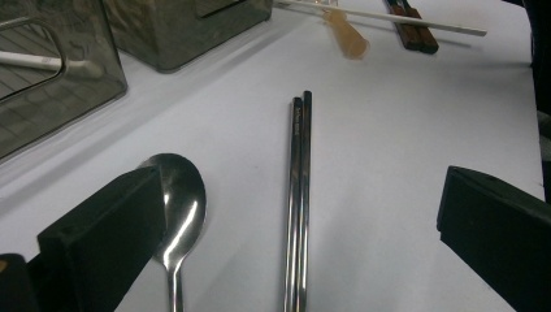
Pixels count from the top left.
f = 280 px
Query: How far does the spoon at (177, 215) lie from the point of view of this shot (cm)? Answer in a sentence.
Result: The spoon at (177, 215) is at a depth of 13.3 cm.
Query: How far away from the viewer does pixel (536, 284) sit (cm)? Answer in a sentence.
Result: Pixel (536, 284) lies at roughly 6.1 cm from the camera.
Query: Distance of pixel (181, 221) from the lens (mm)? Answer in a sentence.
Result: The camera sees pixel (181, 221) at a depth of 132 mm.
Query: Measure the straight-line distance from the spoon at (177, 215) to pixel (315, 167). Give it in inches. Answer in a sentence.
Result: Between the spoon at (177, 215) and pixel (315, 167), the distance is 3.4 in.
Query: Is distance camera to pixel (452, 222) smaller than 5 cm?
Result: No
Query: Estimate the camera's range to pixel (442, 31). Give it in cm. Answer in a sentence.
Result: The range from the camera to pixel (442, 31) is 34.2 cm.
